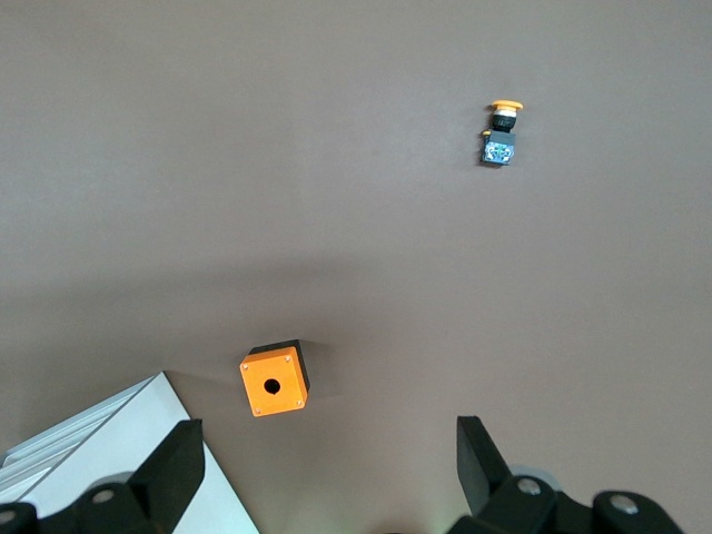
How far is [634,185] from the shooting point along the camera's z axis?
1.881 ft

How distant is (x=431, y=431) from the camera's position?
0.647m

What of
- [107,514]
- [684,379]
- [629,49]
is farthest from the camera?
[684,379]

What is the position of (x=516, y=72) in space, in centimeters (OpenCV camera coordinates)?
(20.4, -25.3, 55.3)

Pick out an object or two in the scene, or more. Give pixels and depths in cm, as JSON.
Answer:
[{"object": "cabinet", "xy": [274, 382], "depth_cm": 58.5}]

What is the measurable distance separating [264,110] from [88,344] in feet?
1.415

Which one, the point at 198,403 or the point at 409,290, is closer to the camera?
the point at 409,290

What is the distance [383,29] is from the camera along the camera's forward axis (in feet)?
1.797

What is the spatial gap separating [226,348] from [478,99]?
494 mm

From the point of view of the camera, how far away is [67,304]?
2.055 ft

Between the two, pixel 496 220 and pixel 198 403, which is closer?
pixel 496 220

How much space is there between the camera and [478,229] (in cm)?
59.1

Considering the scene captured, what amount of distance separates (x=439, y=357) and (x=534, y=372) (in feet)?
0.460

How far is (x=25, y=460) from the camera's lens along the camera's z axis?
0.535m

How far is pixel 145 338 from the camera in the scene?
63.3cm

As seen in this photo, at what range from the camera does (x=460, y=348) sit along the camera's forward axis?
622 millimetres

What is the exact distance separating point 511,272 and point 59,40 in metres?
0.679

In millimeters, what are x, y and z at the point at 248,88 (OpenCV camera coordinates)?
(-145, -238, 566)
